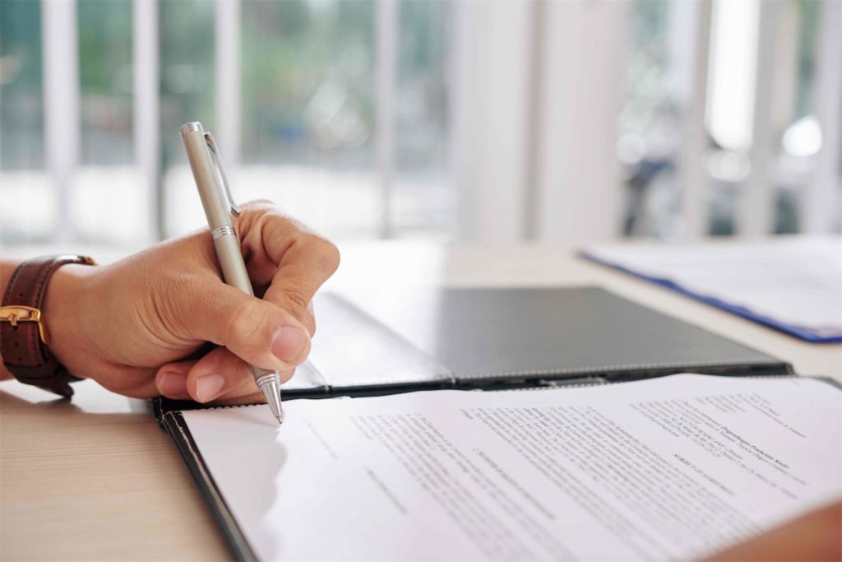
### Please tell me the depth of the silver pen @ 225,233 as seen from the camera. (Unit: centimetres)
55 centimetres.

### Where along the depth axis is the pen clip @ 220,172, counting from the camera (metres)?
0.59 metres.

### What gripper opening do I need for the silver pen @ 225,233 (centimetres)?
1 centimetre.

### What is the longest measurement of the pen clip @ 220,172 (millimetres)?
38 millimetres.

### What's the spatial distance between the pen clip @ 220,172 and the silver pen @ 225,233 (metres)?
0.04 metres.

